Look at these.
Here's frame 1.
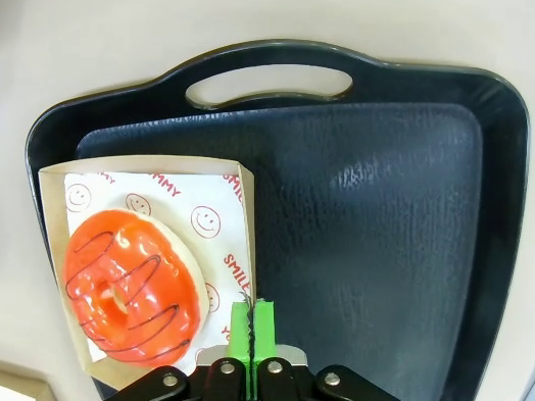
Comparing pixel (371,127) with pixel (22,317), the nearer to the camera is pixel (371,127).
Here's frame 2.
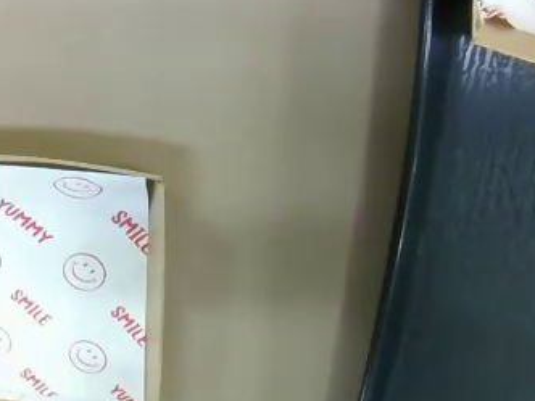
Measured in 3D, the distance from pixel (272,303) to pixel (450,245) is 75 mm.
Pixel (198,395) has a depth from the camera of 253 mm.
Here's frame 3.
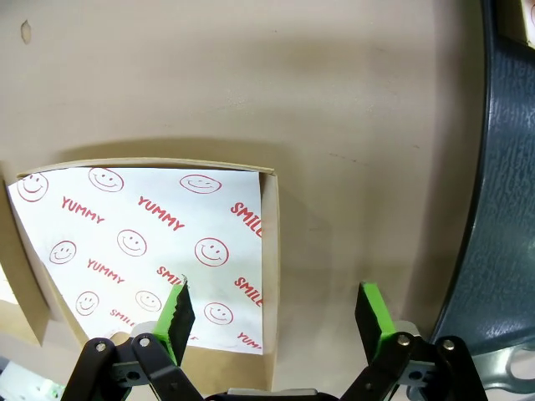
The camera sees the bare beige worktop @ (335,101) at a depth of 119 mm.
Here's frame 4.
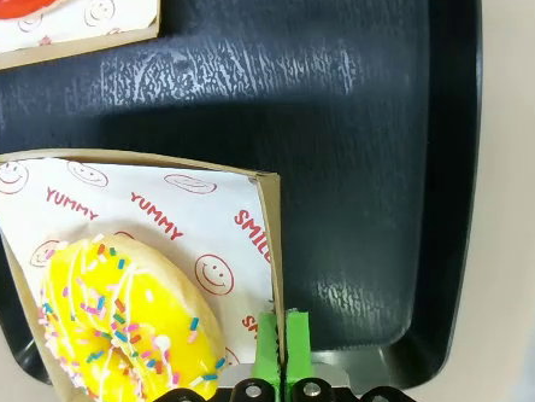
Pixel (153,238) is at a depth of 149 mm.
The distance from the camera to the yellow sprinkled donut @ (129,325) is 149 mm.
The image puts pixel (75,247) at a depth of 153 mm.
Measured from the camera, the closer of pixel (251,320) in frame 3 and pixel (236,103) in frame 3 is pixel (236,103) in frame 3.
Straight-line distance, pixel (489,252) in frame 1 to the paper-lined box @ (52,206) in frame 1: 267 mm.
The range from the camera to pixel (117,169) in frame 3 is 118 mm.
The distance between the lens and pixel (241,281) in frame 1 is 173 mm.
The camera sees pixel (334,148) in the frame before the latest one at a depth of 128 mm.
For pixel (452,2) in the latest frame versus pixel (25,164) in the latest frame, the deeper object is pixel (452,2) in the latest frame.
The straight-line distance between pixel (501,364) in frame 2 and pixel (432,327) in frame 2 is 42 mm.
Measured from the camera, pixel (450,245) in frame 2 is 222 mm away.
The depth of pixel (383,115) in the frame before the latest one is 119 mm.
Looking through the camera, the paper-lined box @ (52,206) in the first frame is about 189 mm away.
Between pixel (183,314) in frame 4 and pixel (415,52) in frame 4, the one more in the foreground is pixel (183,314) in frame 4.
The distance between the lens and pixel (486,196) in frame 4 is 238 mm.
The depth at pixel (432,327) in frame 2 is 235 mm.
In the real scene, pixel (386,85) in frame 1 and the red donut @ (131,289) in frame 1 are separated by 165 mm, point to point.
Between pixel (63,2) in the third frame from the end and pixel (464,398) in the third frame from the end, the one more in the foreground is pixel (63,2) in the third frame from the end.
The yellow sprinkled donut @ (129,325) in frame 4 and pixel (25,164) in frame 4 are 73 mm apart.
